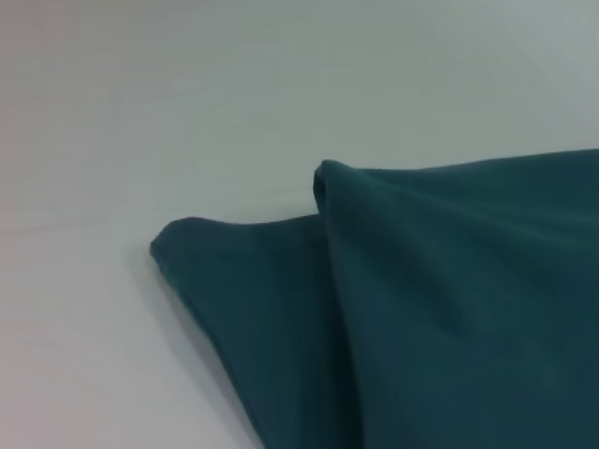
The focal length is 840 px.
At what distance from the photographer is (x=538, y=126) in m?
0.46

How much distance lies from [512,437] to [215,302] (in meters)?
0.11

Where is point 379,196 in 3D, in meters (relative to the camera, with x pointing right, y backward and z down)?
(0.037, -0.387, -0.013)

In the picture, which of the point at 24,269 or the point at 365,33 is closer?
the point at 24,269

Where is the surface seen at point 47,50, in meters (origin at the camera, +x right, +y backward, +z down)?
(-0.150, -0.510, -0.104)

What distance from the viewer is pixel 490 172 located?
41.5 cm

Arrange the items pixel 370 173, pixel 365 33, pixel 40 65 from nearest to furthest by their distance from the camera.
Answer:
pixel 370 173 → pixel 40 65 → pixel 365 33

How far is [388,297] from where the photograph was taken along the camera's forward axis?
1.061ft

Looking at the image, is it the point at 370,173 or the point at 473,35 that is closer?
the point at 370,173

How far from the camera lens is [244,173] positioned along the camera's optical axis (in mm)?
397

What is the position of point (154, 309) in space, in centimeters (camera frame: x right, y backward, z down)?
(-5.3, -31.0, 3.1)

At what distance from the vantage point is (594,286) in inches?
13.33

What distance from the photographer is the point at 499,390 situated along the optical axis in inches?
11.16

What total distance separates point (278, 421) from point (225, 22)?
370mm

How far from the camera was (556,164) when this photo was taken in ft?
1.40

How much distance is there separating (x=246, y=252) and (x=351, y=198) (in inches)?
2.61

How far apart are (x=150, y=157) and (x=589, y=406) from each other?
229 millimetres

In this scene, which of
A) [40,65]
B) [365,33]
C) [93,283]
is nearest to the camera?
[93,283]

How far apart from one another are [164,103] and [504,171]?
0.18 metres

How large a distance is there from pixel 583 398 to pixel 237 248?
142 mm

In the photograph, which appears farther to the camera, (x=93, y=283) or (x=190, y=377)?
(x=93, y=283)

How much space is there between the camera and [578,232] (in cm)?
37.3

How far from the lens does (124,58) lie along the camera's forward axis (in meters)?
0.51
